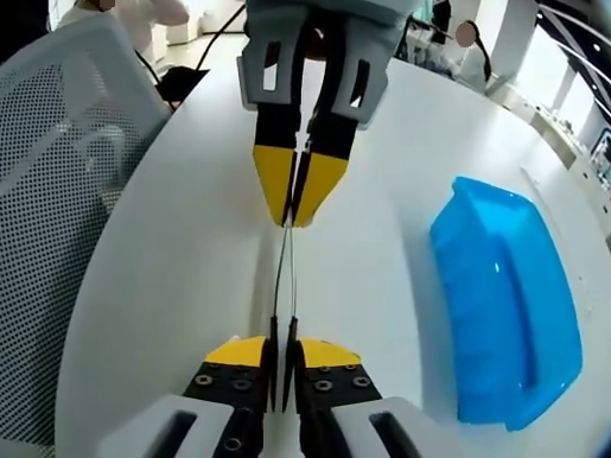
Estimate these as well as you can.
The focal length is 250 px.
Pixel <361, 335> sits 13.2cm from the camera.
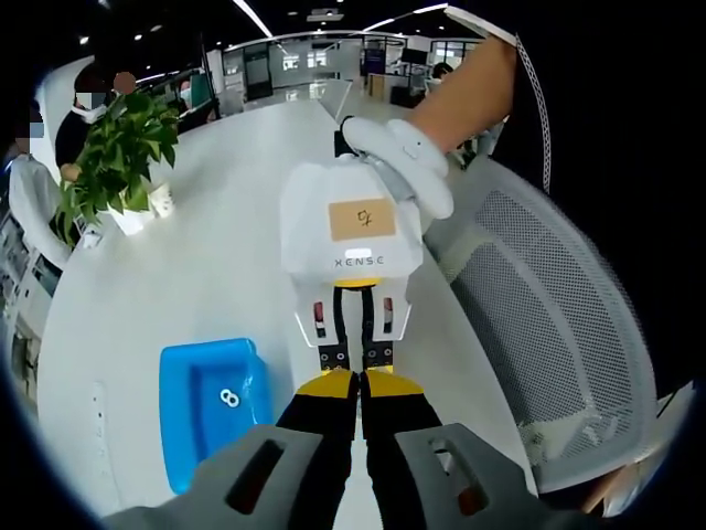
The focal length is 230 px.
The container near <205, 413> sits 17.9cm from the camera.
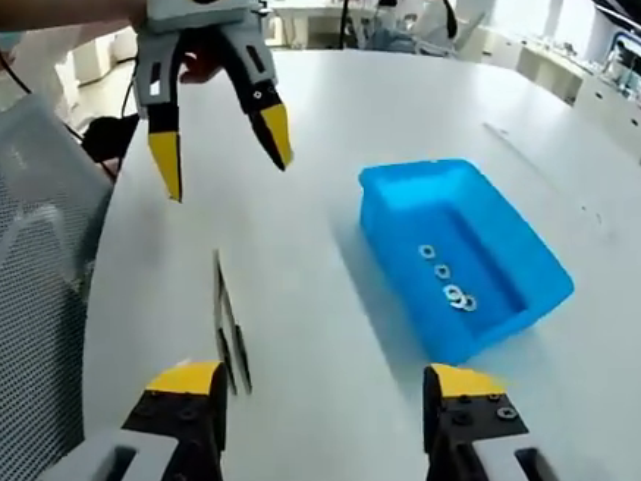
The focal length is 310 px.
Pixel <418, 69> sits 65.8cm from the camera.
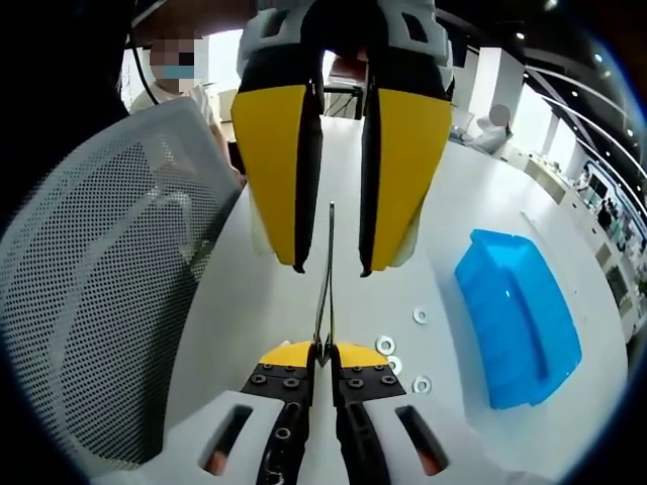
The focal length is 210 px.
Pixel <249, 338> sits 13.7cm from the camera.
